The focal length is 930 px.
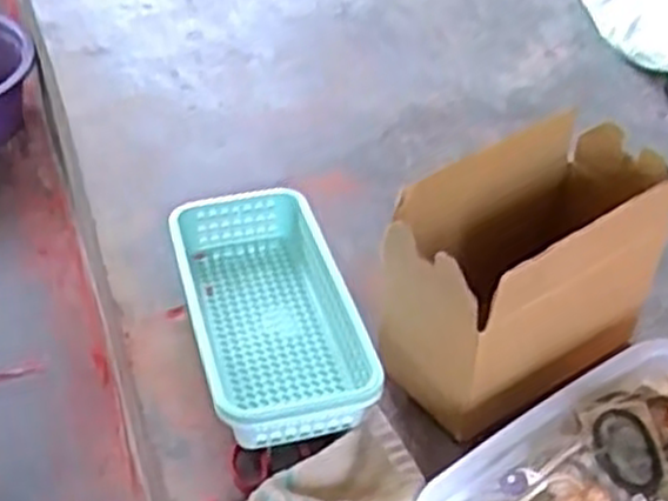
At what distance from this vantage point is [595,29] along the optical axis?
47.19 inches

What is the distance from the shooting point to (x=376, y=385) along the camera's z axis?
2.255 ft

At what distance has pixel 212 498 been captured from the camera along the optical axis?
68.4cm

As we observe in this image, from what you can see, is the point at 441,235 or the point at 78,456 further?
the point at 78,456

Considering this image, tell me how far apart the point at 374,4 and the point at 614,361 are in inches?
26.43

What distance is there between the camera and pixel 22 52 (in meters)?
1.306

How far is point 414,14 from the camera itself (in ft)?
3.958

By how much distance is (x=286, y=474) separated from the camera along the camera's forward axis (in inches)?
26.61

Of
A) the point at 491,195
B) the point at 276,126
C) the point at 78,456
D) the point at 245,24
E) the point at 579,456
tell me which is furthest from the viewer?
the point at 245,24

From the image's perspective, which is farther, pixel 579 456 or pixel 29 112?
pixel 29 112

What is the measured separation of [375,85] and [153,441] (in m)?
0.523

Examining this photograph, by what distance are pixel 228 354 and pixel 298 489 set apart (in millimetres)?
131

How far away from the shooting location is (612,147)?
0.718 meters

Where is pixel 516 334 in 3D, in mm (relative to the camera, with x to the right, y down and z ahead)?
(132, 61, 678)

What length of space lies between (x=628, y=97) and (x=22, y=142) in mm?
788

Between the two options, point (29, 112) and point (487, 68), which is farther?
point (29, 112)

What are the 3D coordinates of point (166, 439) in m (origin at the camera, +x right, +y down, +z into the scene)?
(-0.131, 0.148, 0.721)

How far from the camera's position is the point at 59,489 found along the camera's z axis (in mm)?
908

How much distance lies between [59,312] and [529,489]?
0.620m

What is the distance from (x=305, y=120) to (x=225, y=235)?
21.7 cm

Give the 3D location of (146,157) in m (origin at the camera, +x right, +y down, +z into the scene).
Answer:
(-0.199, -0.099, 0.975)

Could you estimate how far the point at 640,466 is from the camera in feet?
2.015

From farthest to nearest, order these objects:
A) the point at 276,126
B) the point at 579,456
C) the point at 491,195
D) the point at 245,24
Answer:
the point at 245,24 → the point at 276,126 → the point at 491,195 → the point at 579,456
